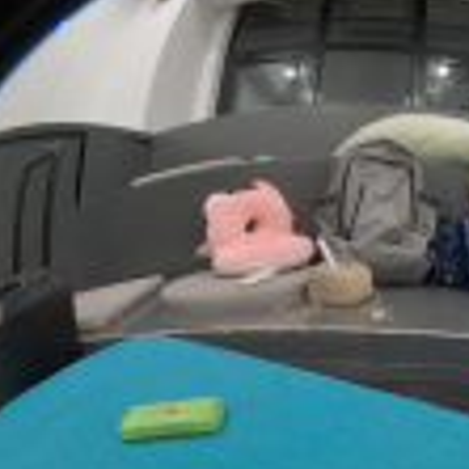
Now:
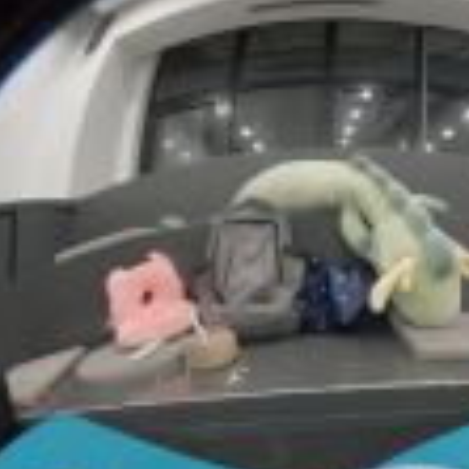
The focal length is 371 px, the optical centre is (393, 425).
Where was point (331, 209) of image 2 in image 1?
[462, 164]
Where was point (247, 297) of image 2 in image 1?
[378, 237]
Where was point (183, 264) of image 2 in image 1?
[294, 197]
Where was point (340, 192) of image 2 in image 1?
out of view
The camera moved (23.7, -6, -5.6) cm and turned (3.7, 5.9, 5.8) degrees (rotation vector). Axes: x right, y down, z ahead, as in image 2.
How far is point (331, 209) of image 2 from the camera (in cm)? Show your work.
Match in image 1: (462, 164)
Lens distortion: too large to triangulate
Estimated depth ≈ 105.1 cm
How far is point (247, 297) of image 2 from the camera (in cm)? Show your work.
Match in image 1: (378, 237)
Lens distortion: too large to triangulate
Estimated depth ≈ 95.8 cm
